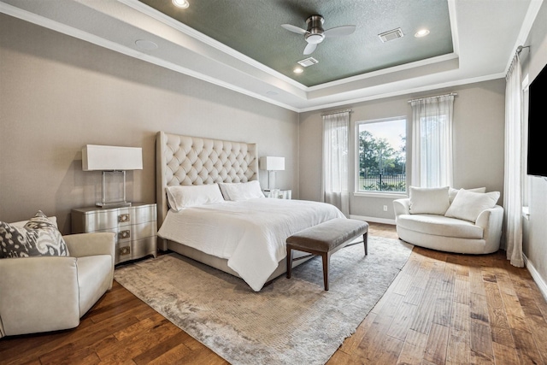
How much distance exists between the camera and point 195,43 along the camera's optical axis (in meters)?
3.43

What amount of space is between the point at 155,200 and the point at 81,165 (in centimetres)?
103

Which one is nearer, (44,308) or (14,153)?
(44,308)

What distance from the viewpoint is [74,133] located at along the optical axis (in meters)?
3.00

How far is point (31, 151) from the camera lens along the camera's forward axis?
8.89ft

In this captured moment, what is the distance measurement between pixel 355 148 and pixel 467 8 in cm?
349

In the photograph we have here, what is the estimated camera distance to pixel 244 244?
8.48 ft

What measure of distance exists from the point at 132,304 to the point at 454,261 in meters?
3.84

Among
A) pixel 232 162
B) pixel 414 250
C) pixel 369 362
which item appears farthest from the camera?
pixel 232 162

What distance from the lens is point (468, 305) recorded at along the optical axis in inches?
87.5

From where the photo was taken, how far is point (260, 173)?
5.65m

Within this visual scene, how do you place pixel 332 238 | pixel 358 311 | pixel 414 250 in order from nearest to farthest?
pixel 358 311
pixel 332 238
pixel 414 250

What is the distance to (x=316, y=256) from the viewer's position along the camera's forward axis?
3484 mm

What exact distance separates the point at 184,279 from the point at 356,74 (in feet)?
15.3

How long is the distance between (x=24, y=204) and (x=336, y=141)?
18.0ft

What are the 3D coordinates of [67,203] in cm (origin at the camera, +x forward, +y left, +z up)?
(296, 243, -24)

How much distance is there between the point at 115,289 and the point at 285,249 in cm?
178

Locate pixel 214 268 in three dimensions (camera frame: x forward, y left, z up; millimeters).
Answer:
(3076, 720, -1062)

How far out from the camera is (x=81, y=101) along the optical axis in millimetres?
3047

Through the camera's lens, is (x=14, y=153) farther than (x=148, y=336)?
Yes

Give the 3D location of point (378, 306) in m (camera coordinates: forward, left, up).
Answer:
(2.23, -0.93, -1.10)

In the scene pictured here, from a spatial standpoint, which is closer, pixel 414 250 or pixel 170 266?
pixel 170 266

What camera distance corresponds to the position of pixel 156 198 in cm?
375
